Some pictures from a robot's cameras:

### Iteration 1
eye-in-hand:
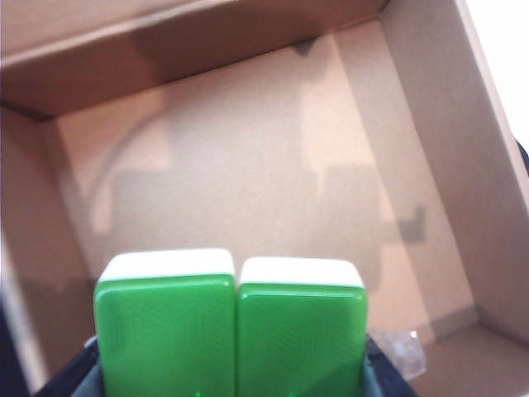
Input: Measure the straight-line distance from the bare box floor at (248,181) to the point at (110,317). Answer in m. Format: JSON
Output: {"result_m": 0.119}
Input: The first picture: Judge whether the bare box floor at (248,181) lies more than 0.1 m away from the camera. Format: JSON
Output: {"result": true}

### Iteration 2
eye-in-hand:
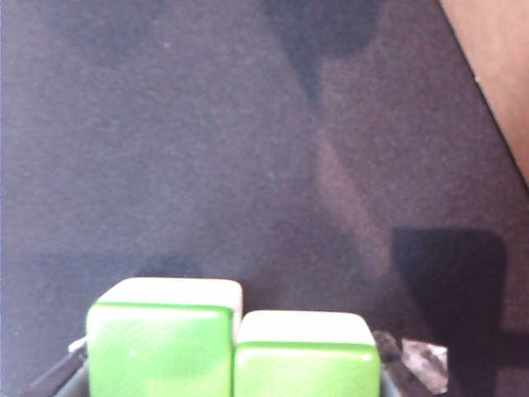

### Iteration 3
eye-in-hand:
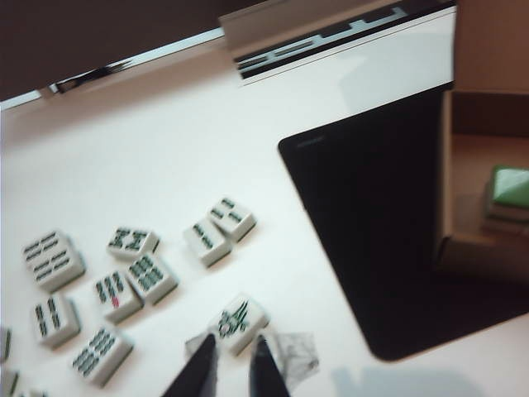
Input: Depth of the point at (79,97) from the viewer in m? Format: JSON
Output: {"result_m": 0.631}
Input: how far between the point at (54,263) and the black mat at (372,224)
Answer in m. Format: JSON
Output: {"result_m": 0.335}
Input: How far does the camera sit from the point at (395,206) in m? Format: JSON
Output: {"result_m": 0.389}
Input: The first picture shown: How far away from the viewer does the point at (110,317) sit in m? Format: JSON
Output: {"result_m": 0.089}
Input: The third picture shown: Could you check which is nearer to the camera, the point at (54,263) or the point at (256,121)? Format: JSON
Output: {"result": "point at (54,263)"}
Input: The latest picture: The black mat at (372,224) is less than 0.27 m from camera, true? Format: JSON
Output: {"result": false}
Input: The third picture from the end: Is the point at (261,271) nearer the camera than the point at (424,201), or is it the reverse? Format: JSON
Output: {"result": "point at (261,271)"}
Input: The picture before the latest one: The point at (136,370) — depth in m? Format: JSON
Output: {"result_m": 0.082}
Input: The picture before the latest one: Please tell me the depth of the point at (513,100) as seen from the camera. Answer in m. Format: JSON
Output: {"result_m": 0.094}
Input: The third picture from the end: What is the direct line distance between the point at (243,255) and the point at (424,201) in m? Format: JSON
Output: {"result_m": 0.105}
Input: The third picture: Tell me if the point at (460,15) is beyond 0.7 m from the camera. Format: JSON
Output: {"result": false}
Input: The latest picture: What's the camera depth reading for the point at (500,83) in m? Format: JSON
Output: {"result_m": 0.384}
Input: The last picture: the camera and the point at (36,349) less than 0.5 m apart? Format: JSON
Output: {"result": true}
